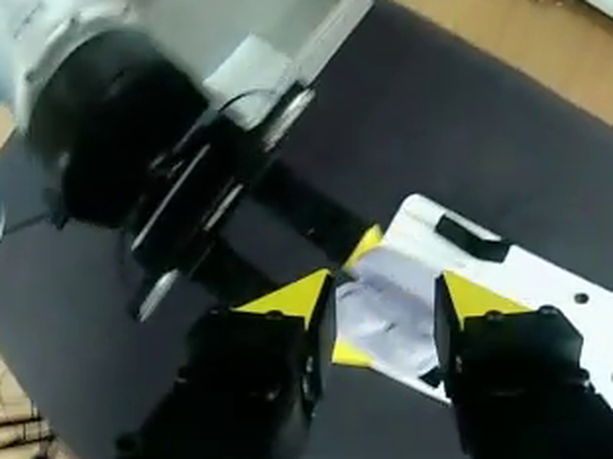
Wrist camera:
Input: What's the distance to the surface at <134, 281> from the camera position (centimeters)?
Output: 41.1 cm
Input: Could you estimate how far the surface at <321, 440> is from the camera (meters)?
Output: 0.359 m
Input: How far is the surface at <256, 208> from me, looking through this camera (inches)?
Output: 16.1 in
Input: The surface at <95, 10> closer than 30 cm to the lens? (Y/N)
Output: Y
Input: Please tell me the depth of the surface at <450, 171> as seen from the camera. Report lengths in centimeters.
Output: 38.5 cm
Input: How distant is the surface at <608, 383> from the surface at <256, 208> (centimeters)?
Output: 39.1 cm
